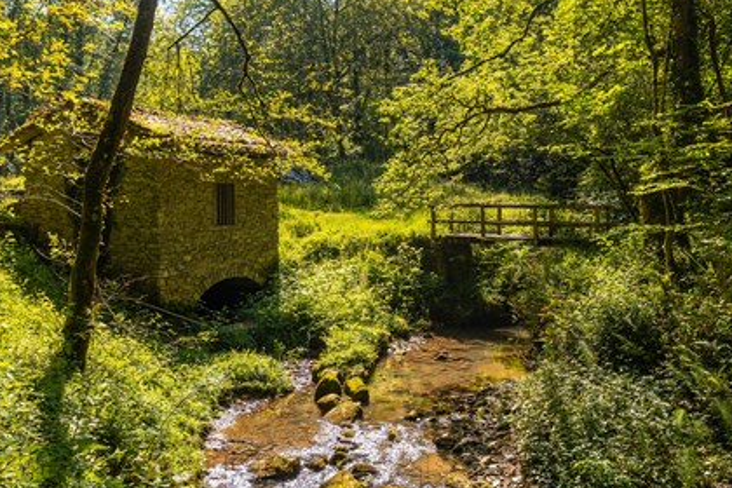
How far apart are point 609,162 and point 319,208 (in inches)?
566

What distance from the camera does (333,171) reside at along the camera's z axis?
30324mm

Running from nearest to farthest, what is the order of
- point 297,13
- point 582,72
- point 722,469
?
1. point 722,469
2. point 582,72
3. point 297,13

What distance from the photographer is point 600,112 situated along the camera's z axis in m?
11.6

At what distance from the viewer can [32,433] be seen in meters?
5.54

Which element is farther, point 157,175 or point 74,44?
point 74,44

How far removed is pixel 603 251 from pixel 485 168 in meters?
15.1

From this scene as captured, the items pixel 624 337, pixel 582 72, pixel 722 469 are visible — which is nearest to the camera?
pixel 722 469

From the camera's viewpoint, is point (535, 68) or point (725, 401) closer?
point (725, 401)

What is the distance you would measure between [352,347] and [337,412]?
2.90 m

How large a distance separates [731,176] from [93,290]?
844 centimetres

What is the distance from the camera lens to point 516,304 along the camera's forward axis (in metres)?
15.0

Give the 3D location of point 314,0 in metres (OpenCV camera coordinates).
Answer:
(-2.84, -13.67, 32.55)

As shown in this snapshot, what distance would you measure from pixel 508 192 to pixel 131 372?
21.0m

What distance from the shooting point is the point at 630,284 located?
31.4 ft

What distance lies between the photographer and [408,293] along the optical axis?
1776 cm

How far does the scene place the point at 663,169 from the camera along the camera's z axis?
8350mm

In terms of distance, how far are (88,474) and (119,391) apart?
3.13 meters

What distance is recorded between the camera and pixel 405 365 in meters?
13.6

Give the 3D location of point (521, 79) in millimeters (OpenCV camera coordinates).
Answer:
(3663, -3856, 13310)

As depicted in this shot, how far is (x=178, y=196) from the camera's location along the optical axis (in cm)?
1461

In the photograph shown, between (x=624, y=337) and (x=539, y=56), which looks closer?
(x=624, y=337)

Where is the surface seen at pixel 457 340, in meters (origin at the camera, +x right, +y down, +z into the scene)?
(2.52, 2.65, 15.70)
